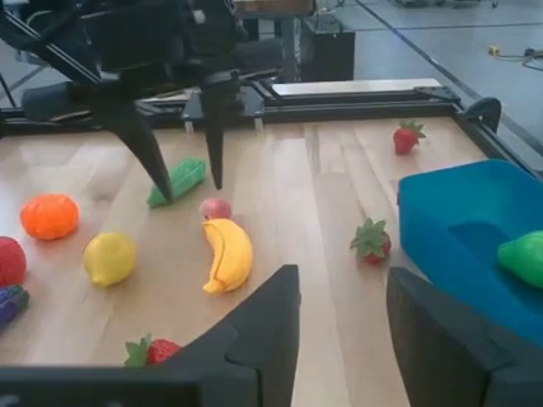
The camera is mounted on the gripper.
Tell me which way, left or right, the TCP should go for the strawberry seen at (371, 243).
Right for the strawberry seen at (371, 243).
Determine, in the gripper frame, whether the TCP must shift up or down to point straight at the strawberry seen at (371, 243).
To aim directly at the strawberry seen at (371, 243), the end effector must shift, in its own frame, down.
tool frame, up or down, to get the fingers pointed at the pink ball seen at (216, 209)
For pointing at the pink ball seen at (216, 209), the required vertical shift in the gripper frame is down.
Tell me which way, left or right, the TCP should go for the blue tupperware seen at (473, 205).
Right for the blue tupperware seen at (473, 205).
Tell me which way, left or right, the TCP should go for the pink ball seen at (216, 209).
Left for the pink ball seen at (216, 209).
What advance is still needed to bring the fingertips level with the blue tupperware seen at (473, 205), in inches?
The blue tupperware seen at (473, 205) is 12.4 inches ahead.
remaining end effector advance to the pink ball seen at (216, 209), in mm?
313 millimetres or so.
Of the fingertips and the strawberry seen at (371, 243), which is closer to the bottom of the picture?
The fingertips are closer to the bottom edge than the strawberry seen at (371, 243).
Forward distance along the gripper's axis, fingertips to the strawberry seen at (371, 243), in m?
Around 0.257 metres forward.
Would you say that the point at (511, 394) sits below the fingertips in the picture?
Yes.
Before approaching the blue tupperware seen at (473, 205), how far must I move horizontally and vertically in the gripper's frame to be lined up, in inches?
In the gripper's frame, pointing the fingers straight at the blue tupperware seen at (473, 205) calls for a shift of 6.5 inches right and 2.9 inches down.
